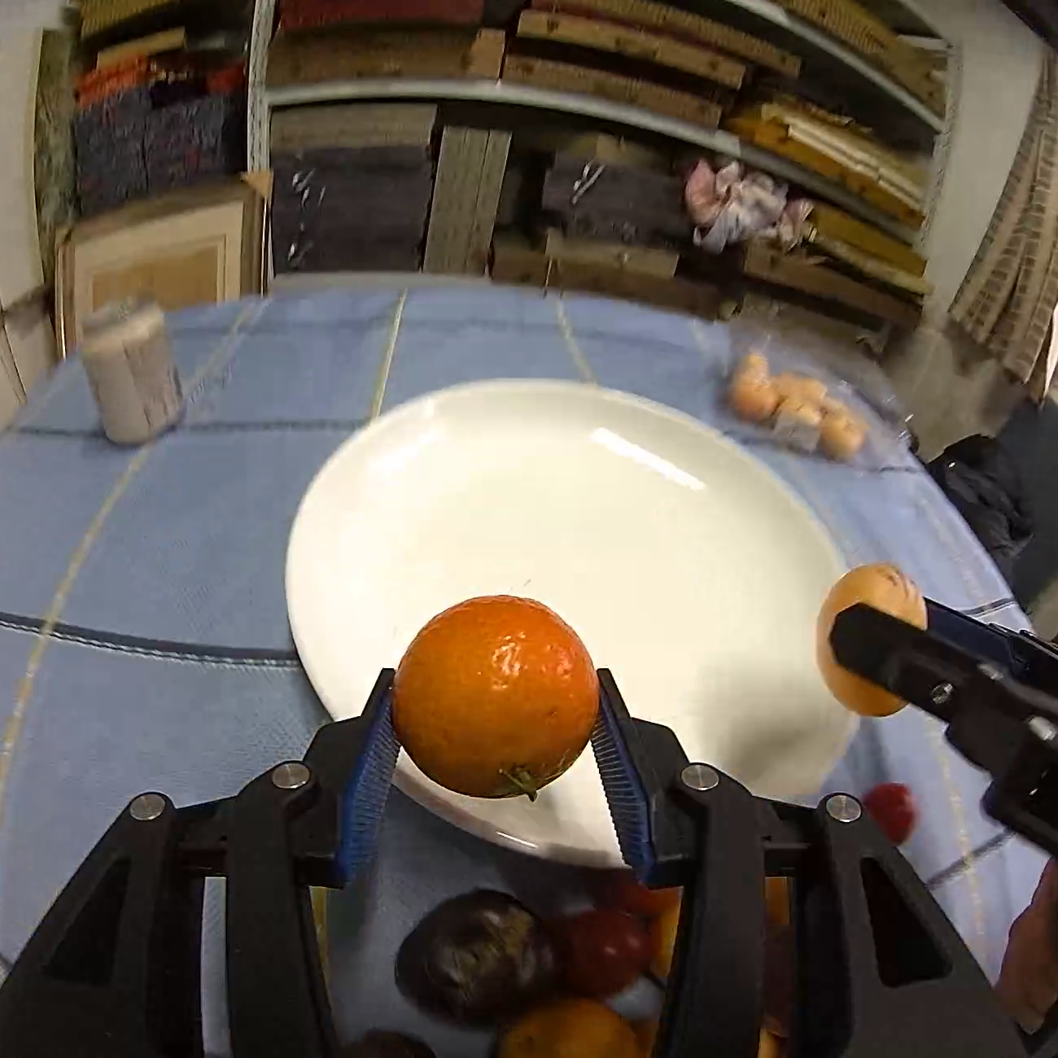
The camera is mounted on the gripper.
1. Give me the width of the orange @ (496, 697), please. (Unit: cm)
My estimate is 4.4 cm.
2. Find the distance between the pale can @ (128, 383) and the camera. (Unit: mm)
About 236 mm.
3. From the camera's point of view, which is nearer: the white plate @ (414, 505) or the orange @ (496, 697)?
Closer: the orange
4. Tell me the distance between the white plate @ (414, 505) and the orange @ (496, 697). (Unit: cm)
Somewhere around 15.9 cm.
